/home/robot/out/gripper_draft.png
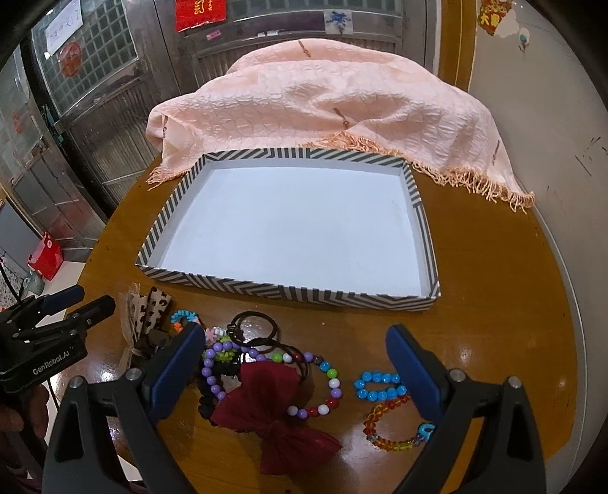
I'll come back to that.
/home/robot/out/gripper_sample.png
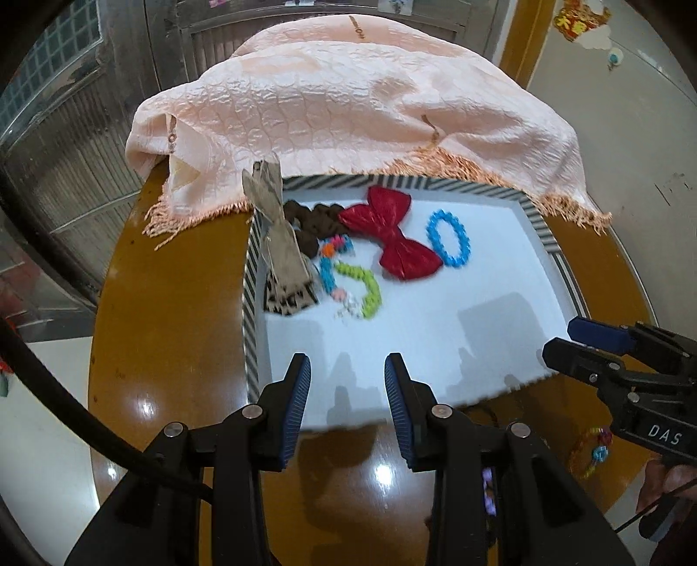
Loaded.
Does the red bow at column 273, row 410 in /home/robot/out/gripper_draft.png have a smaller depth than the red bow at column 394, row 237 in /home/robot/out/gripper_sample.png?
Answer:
yes
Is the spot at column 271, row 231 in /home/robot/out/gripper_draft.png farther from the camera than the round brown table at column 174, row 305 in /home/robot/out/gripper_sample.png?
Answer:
yes
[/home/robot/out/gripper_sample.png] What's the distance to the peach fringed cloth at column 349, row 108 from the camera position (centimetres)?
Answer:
27.1 cm
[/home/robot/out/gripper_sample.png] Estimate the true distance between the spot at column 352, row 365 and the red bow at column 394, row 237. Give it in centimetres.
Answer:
12.0 cm
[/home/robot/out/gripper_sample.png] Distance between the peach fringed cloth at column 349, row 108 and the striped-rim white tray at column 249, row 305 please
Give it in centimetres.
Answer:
25.9 cm
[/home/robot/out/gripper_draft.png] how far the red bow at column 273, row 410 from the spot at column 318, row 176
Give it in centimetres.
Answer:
30.7 cm
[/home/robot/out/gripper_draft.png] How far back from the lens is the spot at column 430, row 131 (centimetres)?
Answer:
29.6 cm
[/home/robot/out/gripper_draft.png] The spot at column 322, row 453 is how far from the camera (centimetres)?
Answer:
13.8 cm
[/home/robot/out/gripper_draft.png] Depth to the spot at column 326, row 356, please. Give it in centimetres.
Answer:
19.9 cm
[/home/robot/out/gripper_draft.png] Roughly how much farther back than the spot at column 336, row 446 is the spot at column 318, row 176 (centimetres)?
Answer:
19.1 cm
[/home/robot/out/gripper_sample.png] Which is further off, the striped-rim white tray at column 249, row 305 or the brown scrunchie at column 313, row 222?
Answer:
the brown scrunchie
